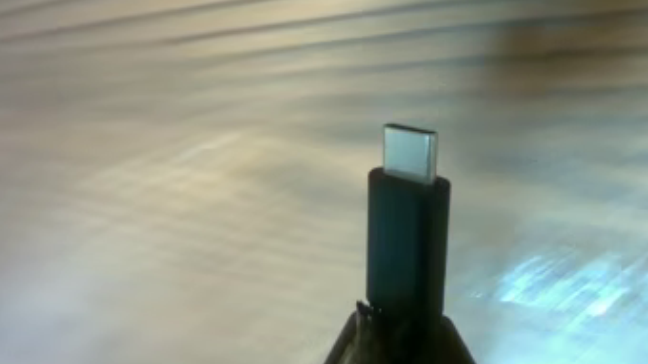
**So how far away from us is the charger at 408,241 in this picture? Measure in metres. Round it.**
0.09 metres

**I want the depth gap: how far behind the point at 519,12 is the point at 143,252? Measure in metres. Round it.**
0.07 metres

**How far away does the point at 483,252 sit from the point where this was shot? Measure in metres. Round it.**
0.14 metres

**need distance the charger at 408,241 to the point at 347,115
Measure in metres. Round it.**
0.06 metres

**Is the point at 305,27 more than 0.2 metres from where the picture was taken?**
no

